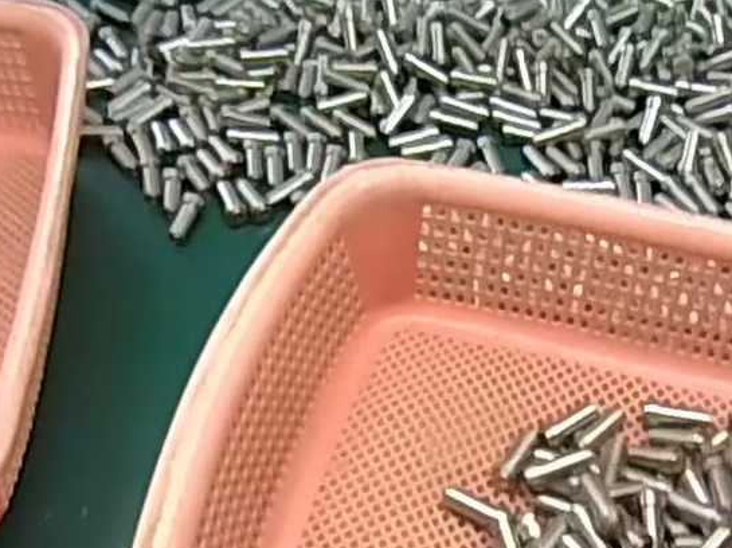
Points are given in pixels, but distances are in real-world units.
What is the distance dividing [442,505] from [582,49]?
0.947 feet

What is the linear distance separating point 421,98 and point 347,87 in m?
0.04

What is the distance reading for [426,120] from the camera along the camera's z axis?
53.2 cm

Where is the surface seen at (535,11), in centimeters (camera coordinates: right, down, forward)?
(9.7, -14.9, 57.1)

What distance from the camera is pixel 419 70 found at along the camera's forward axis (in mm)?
545

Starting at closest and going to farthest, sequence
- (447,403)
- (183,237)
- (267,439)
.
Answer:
(267,439) → (447,403) → (183,237)

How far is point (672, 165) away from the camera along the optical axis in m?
0.51

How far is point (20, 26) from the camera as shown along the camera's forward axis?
1.586 feet

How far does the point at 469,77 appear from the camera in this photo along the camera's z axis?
548mm

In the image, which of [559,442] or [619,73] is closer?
[559,442]

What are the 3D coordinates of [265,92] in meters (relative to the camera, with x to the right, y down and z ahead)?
(-0.053, -0.097, 0.548)

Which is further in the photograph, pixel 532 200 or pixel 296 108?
pixel 296 108

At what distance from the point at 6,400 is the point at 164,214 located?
0.17m

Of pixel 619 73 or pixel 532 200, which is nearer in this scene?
pixel 532 200

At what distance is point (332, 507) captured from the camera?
383mm

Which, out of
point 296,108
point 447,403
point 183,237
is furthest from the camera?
point 296,108

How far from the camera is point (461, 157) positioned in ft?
1.68

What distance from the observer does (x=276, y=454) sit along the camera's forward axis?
0.38 meters

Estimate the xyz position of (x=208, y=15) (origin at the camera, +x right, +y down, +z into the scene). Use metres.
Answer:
(-0.089, -0.148, 0.591)

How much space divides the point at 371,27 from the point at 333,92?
0.153 ft

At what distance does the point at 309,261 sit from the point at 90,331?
0.12 m

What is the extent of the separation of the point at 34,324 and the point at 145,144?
18.1cm

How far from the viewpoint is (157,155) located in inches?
20.30
